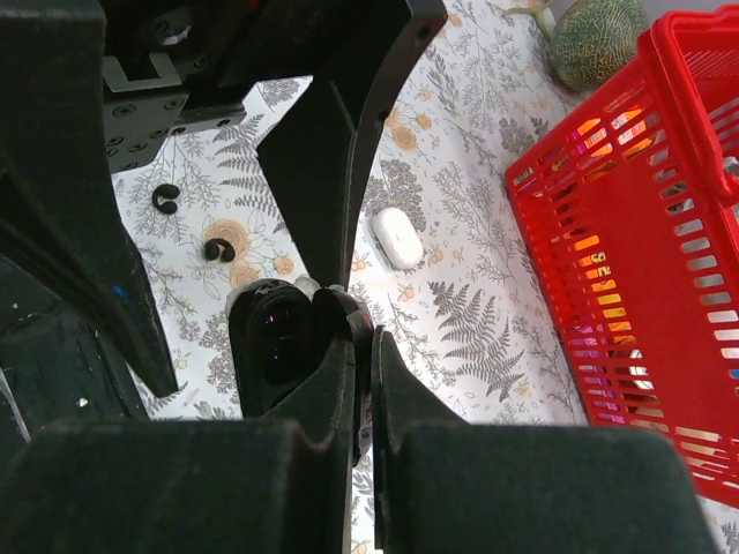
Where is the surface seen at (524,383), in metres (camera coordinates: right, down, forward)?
(0.179, 0.117, 0.521)

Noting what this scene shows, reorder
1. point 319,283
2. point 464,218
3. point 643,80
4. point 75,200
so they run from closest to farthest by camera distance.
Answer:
point 75,200 < point 319,283 < point 643,80 < point 464,218

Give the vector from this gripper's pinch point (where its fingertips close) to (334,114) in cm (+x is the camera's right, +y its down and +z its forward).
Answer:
(-1.1, -7.7, 0.8)

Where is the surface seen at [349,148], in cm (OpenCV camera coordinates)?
(-0.7, -4.7, 15.9)

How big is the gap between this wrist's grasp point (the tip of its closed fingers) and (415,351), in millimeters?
332

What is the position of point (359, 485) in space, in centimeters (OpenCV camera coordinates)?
(-1.0, 19.0, 42.2)

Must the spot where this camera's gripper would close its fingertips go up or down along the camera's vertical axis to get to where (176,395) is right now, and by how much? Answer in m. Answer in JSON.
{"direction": "down", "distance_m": 0.075}

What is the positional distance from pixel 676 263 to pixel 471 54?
0.375 m

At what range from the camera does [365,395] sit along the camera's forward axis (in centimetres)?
13.9

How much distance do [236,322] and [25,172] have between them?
0.228 ft

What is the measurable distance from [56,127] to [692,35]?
0.480 meters

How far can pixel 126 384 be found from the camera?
0.364m

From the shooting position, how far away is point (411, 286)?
48.7 cm

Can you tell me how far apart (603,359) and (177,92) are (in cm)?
49.8

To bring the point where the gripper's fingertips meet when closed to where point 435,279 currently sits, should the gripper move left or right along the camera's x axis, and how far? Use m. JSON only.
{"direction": "right", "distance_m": 0.074}

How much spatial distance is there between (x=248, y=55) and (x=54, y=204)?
0.067m

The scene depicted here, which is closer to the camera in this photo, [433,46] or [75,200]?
[75,200]

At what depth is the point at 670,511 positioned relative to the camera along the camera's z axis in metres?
0.030

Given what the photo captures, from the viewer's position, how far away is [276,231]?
0.439m

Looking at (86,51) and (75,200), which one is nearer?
(86,51)

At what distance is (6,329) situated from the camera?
0.340 metres

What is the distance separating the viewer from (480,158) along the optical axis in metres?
0.564

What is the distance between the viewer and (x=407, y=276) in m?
0.487

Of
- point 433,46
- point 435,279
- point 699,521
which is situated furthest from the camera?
point 433,46

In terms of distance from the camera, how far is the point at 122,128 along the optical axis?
5.33 inches

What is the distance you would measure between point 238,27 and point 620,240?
419mm
